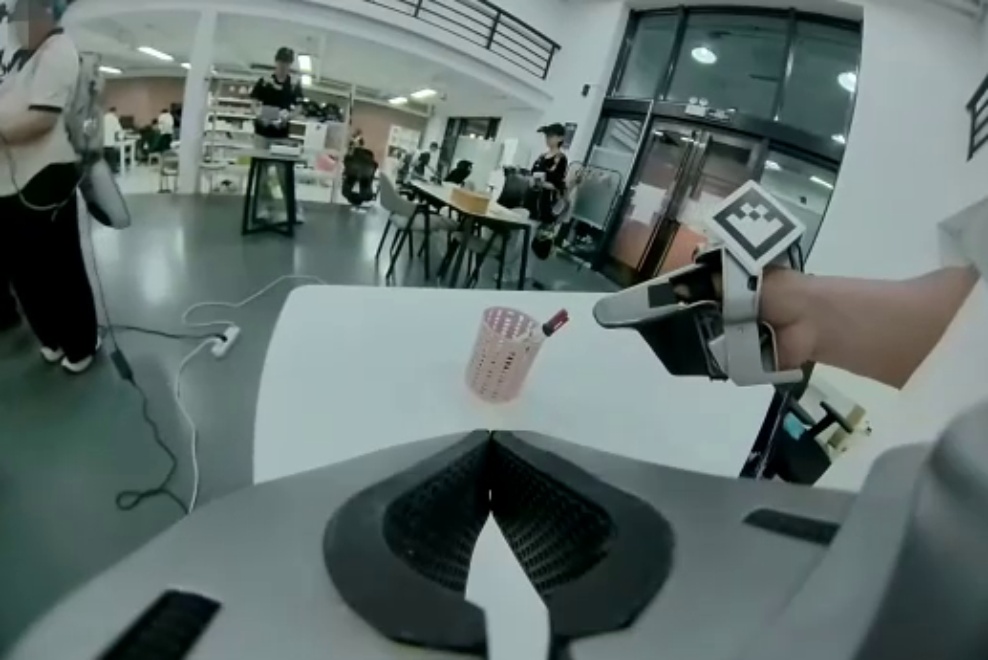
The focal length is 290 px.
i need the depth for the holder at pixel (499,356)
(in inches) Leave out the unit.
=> 13.4
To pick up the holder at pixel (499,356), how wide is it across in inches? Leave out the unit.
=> 2.8
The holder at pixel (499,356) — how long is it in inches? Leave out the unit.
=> 5.1
